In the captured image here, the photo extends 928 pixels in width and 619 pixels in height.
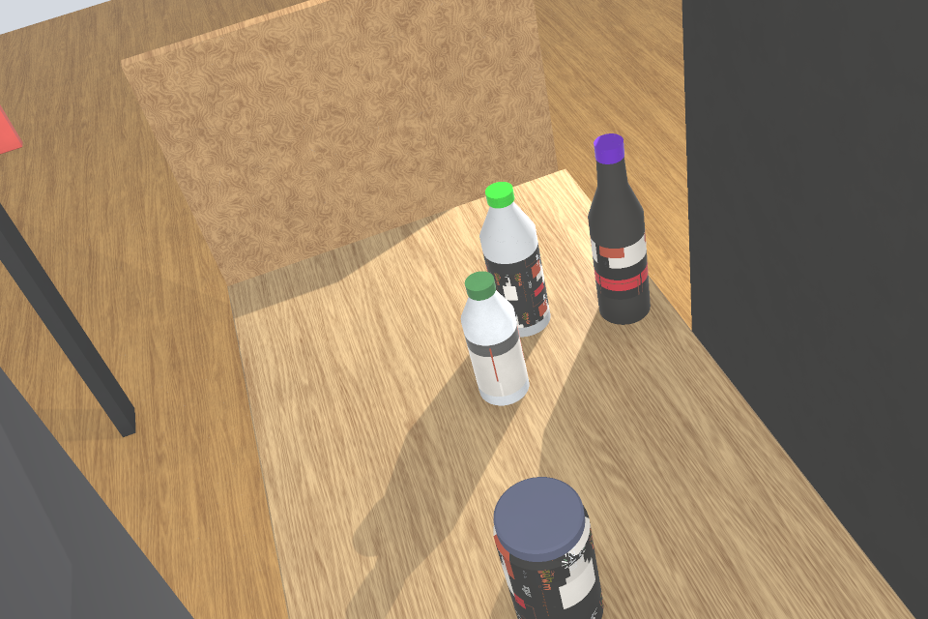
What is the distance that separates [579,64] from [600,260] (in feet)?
8.39

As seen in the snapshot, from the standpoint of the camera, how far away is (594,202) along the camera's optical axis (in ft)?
3.20

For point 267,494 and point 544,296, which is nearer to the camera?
point 267,494

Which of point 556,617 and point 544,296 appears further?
point 544,296

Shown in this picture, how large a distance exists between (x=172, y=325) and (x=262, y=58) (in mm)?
1727

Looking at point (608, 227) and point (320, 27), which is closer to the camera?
point (608, 227)

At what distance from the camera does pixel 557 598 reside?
2.393 ft

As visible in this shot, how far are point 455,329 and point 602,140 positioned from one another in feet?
1.00

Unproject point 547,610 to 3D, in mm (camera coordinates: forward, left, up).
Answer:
(743, -68, -244)

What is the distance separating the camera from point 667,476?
2.946ft

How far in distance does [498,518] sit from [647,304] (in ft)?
1.38

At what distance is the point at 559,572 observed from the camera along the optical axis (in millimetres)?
705

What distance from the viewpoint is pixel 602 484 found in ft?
2.97

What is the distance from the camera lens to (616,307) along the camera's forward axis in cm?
104.4

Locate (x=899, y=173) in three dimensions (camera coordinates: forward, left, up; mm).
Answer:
(892, -424, 132)

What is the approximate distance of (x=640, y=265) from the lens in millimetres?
1009

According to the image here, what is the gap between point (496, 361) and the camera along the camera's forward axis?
95.8cm

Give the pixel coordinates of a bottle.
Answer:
[618,238]
